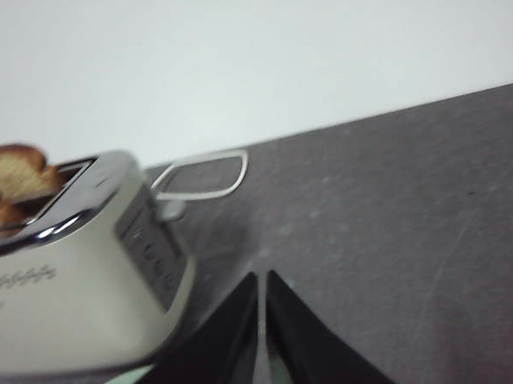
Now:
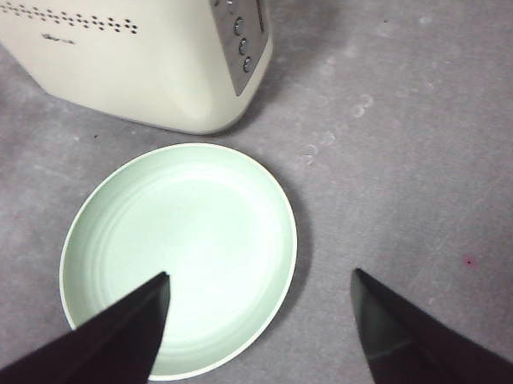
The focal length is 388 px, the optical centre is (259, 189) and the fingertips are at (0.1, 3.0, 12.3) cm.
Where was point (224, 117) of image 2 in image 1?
[156, 336]
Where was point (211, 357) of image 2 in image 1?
out of view
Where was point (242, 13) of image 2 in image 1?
[150, 242]
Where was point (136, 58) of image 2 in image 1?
[57, 300]
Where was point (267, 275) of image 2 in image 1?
out of view
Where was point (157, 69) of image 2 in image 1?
[78, 305]
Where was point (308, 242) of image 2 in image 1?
out of view
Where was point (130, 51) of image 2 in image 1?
[52, 296]
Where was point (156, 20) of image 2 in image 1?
[69, 260]
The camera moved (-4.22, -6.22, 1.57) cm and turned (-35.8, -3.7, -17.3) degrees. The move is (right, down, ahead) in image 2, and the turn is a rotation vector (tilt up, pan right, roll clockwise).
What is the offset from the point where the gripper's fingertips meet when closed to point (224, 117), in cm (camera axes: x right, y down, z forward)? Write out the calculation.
In image 1: (156, 336)
Lens distortion: small
Corrected for the turn = (156, 336) rotated by (35.8, 3.7, 17.3) degrees = (183, 55)
Disparity in y = 55 - 117 = -62 px
Pixels from centre = 55 - 189 = -134 px
Depth = (focal length * move down - pixels from centre * move ahead) / disparity = (388 * (-6.22) - (-134) * 1.57) / (-62) = (-2413.36 - (-210.38)) / (-62) = -2202.98 / (-62) = 35.5 cm
Right of the camera = (x - centre x) * depth / focal length = (224 - 259) * 35.5 / 388 = -3.2 cm
Down from the camera = (y - centre y) * depth / focal length = (117 - 189) * 35.5 / 388 = -6.6 cm
From the fingertips = (right, down, depth) - fingertips = (-3.2, -6.6, 35.5) - (0.1, 3.0, 12.3) = (-3.3, -9.6, 23.2) cm
Would closing now pinch that exact spot? no
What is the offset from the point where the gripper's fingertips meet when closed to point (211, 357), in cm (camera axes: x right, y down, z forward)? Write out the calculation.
In image 1: out of view, so can't triangulate
Estimated depth: about 28.7 cm
Right of the camera = (x - centre x) * depth / focal length = (211 - 259) * 28.7 / 388 = -3.6 cm
Down from the camera = (y - centre y) * depth / focal length = (357 - 189) * 28.7 / 388 = 12.4 cm
From the fingertips = (right, down, depth) - fingertips = (-3.6, 12.4, 28.7) - (0.1, 3.0, 12.3) = (-3.7, 9.4, 16.4) cm
Would closing now pinch that exact spot? no
